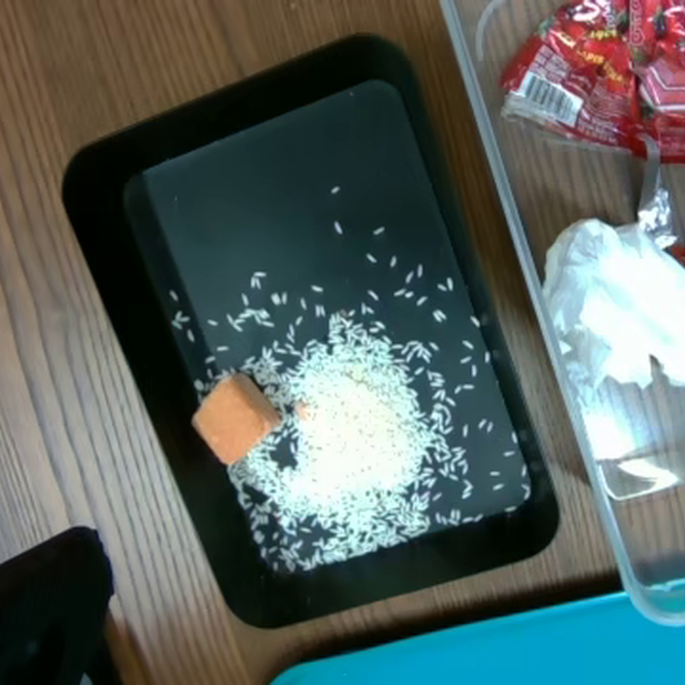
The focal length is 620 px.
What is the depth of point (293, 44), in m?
0.32
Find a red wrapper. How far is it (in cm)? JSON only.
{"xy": [611, 44], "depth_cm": 29.3}
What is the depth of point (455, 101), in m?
0.32
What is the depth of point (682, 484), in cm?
34.1
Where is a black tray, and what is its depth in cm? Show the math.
Position in the image: (158, 179)
Opposite edges: (220, 91), (418, 588)
Apparent span = sqrt((418 - 220)^2 + (588 - 91)^2) = 535 px
Actual span ≈ 27.7 cm
Distance = focal length * actual span / apparent span = 620 * 27.7 / 535 = 32.1 cm
